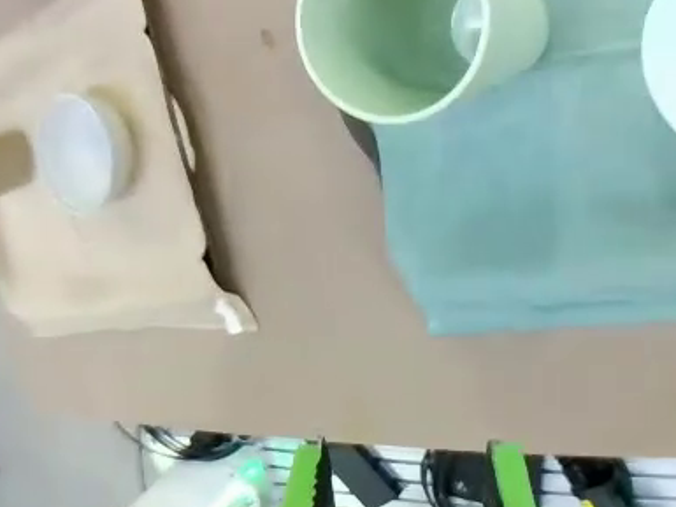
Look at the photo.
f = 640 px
Query: At what distance from the camera does point column 69, row 430 appear?
Result: 253.9 cm
Query: Distance between point column 167, row 158 and point column 69, row 430 please
Result: 238.6 cm
Query: What distance is point column 439, row 190 from the camera at?
Result: 42.6 cm
Query: From the camera's point of view, is point column 167, row 158 or point column 123, row 330 farther away?
Result: Point column 123, row 330
Query: What's the depth to point column 589, row 200?
Result: 38.1 cm
Query: Can you tell me which is farther away, point column 316, row 78 or point column 169, row 97?
Result: Point column 169, row 97
Query: distance from point column 589, row 200 to point column 123, row 330?
Result: 51.4 cm
